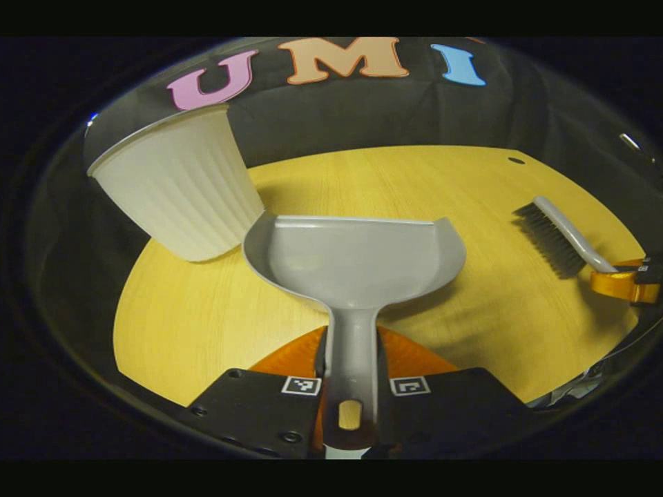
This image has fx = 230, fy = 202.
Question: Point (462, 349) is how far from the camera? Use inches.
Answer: Around 5.0 in.

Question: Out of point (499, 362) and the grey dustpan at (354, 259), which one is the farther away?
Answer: Farther: the grey dustpan at (354, 259)

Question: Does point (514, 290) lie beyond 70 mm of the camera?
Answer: yes

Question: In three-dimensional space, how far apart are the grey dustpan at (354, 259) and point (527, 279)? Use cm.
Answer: About 17.9 cm apart.

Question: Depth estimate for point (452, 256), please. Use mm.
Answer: Approximately 166 mm.

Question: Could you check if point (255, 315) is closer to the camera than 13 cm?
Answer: no

